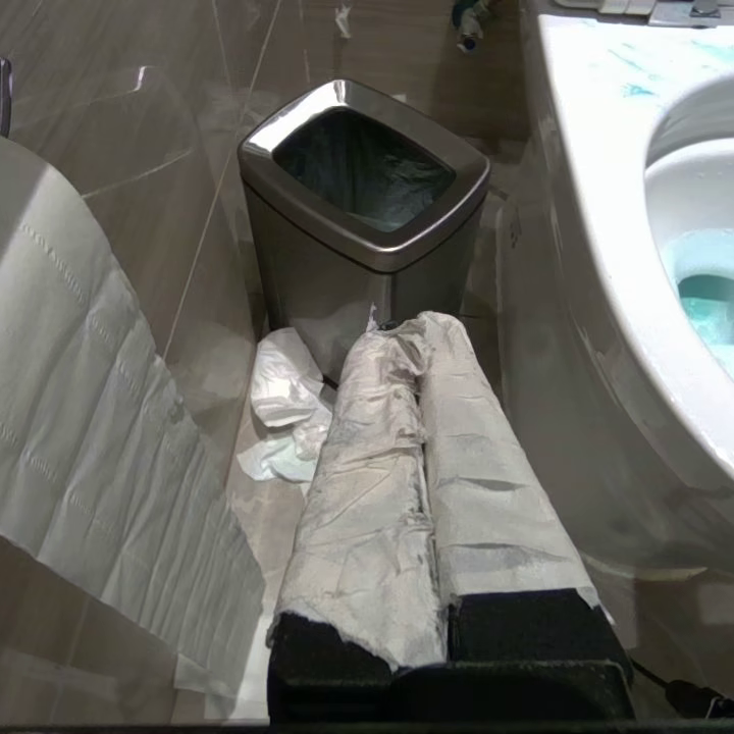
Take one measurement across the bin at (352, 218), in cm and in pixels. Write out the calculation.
Physical span ≈ 26.9 cm
Edges: (260, 271), (475, 149)
Span in the image = √((475 − 260)² + (271 − 149)²) = 247 px
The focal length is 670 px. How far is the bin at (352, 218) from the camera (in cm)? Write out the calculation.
Distance from the camera = focal length × physical span ÷ span in the image = 670 × 26.9 ÷ 247 = 73.0 cm
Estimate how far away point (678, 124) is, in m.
0.543
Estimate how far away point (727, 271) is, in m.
0.649
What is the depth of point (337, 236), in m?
0.615
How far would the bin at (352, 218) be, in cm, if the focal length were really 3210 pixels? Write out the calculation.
Distance from the camera = focal length × physical span ÷ span in the image = 3210 × 26.9 ÷ 247 = 349.6 cm
